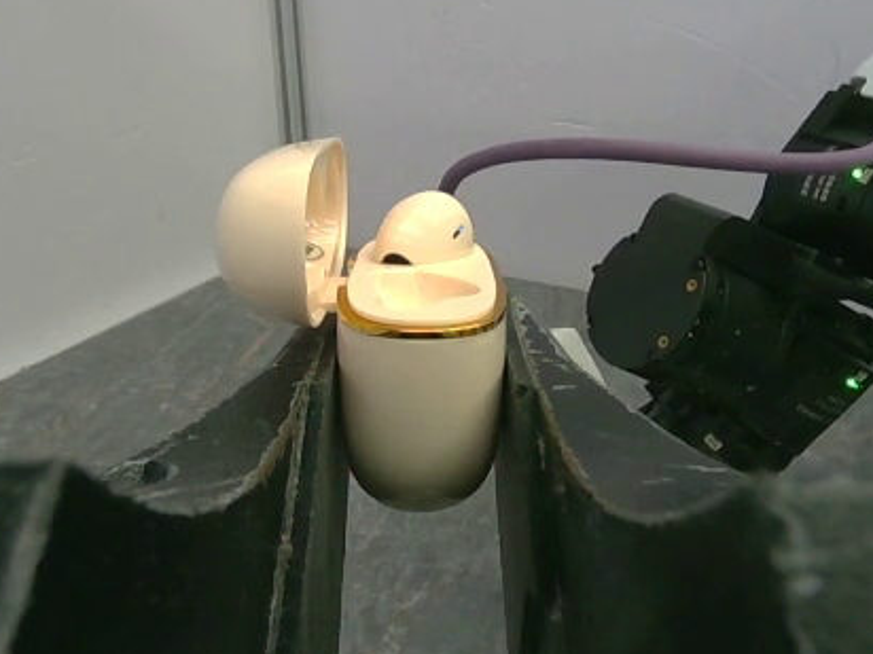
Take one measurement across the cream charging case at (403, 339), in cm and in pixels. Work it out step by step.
True size ≈ 5.2 cm
Endpoints: (279, 149), (488, 468)
Size in pixels = √((488 - 279)² + (468 - 149)²) = 381 px
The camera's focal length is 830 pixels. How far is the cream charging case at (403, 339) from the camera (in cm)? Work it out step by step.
Depth = focal length × true size / size in pixels = 830 × 5.2 / 381 = 11.3 cm
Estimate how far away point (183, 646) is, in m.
0.053
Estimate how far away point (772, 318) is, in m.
0.309
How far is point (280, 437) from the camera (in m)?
0.087
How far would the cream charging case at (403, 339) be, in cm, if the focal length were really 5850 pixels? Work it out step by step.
Depth = focal length × true size / size in pixels = 5850 × 5.2 / 381 = 79.8 cm
